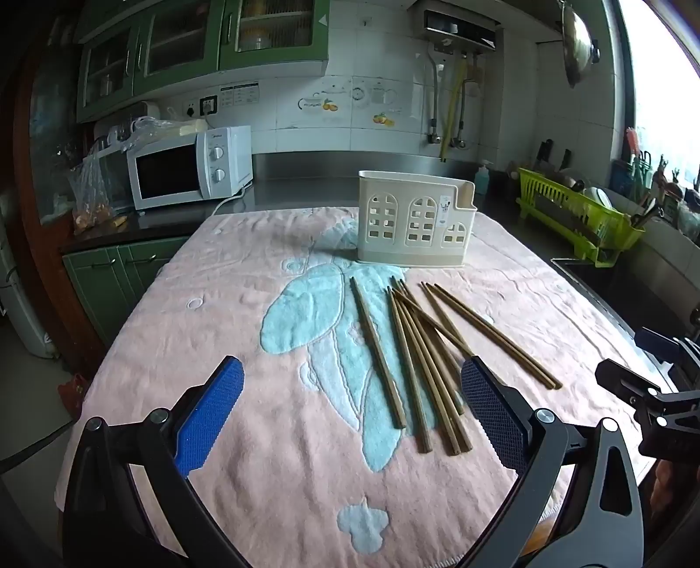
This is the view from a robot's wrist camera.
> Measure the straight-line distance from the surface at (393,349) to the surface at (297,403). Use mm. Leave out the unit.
121
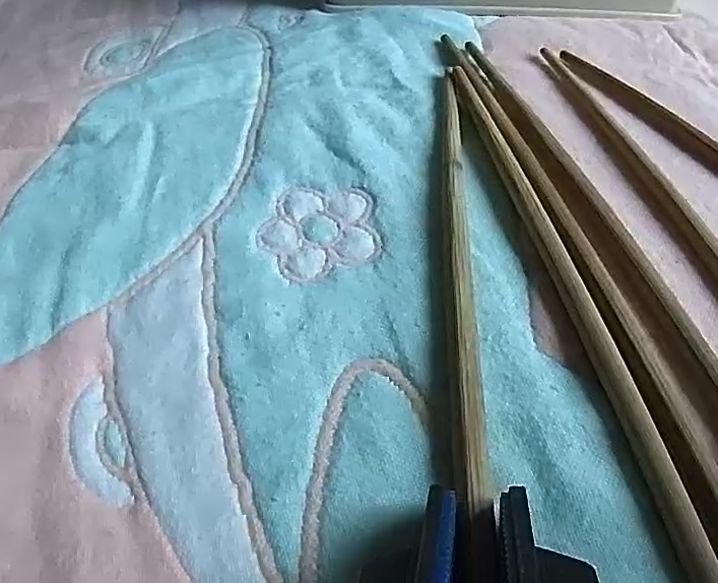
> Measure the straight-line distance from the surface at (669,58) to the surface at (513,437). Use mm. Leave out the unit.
213
